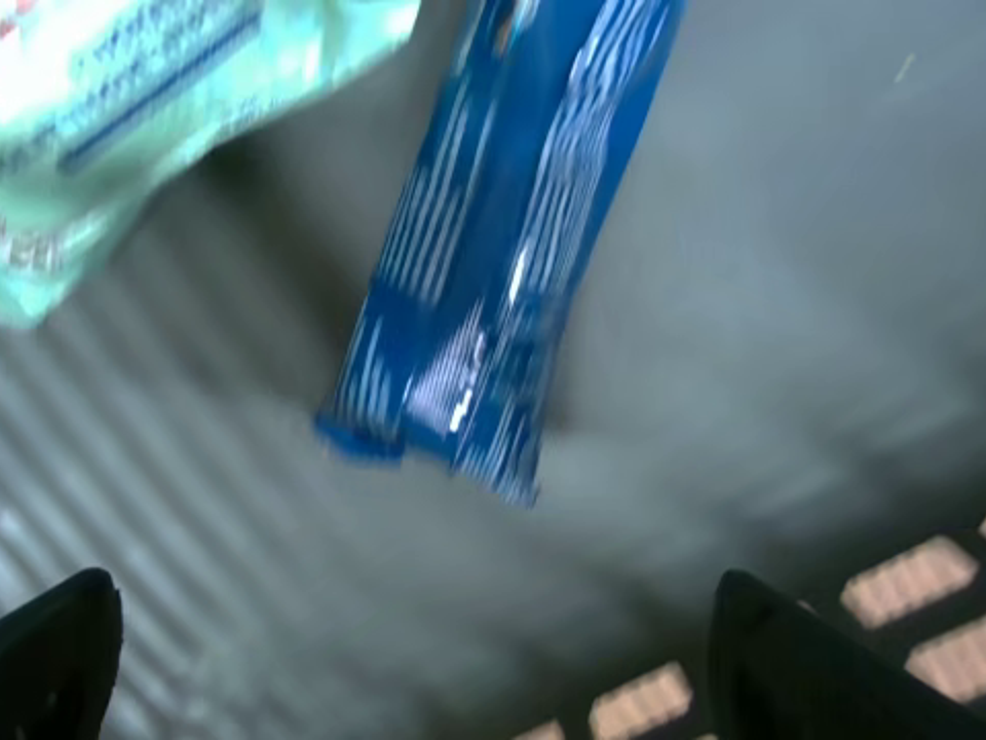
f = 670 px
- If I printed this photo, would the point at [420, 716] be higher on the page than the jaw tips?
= no
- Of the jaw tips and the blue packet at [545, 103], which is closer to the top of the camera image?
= the blue packet at [545, 103]
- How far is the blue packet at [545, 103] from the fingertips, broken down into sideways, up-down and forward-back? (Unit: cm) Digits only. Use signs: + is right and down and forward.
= 2.9, -6.2, 7.2
